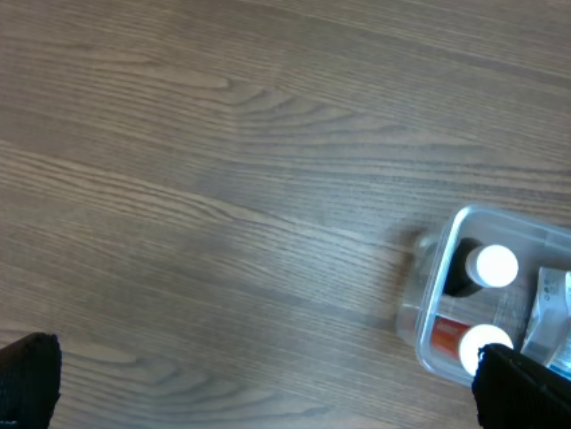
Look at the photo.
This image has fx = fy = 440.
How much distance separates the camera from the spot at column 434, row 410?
The depth is 0.415 m.
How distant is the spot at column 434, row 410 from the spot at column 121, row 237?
Roughly 0.338 m in a straight line.
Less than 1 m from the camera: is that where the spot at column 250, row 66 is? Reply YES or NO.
YES
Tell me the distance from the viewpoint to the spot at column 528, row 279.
About 0.434 m.
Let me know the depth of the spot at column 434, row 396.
It's 0.416 m away.
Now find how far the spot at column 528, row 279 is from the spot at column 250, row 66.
Around 0.347 m, point to point.
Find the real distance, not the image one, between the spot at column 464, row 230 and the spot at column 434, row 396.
Roughly 0.159 m.
